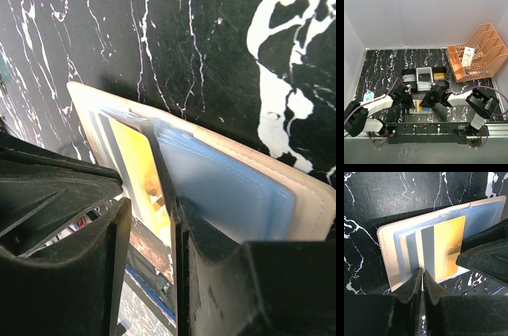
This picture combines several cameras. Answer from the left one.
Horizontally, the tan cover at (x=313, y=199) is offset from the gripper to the right.
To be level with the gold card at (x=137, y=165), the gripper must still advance 20 mm.
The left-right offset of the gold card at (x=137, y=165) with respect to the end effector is 8 mm left.
